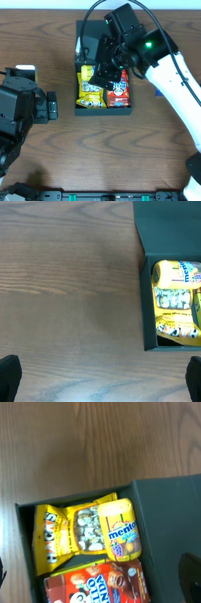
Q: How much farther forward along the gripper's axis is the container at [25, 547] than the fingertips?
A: 13.1 cm
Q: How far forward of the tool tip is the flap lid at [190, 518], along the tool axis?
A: 23.1 cm
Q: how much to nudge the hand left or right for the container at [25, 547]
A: 8.8 cm left
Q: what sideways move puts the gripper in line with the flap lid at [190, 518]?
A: 19.5 cm right
